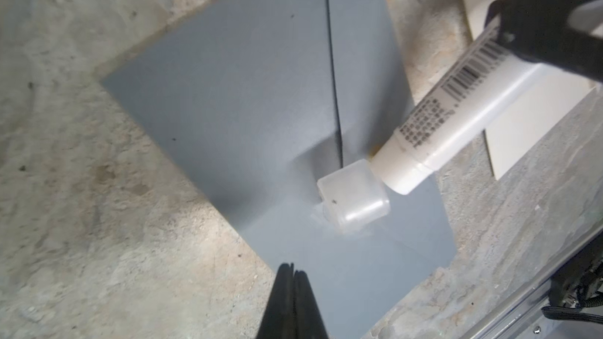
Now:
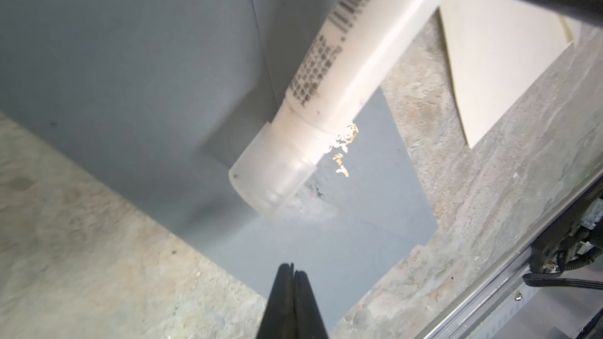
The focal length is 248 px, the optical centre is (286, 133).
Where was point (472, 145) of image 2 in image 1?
[498, 177]
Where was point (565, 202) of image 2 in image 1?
[585, 238]
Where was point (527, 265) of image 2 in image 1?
[546, 298]
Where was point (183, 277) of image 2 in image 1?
[243, 278]
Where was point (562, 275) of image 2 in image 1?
[583, 310]
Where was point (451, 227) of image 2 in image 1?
[474, 253]
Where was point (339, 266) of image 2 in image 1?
[372, 281]
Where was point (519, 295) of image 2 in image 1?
[538, 328]
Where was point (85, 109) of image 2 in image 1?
[196, 133]
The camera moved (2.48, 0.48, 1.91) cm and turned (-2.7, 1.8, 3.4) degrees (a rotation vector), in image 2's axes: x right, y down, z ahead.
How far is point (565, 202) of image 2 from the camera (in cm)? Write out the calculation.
Match in image 1: (585, 238)
Lens distortion: small, but non-square pixels can throw off triangulation
Estimated depth ≈ 28.1 cm
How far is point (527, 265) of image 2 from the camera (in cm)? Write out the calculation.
Match in image 1: (546, 298)
Lens distortion: small, but non-square pixels can throw off triangulation
Estimated depth ≈ 29.1 cm
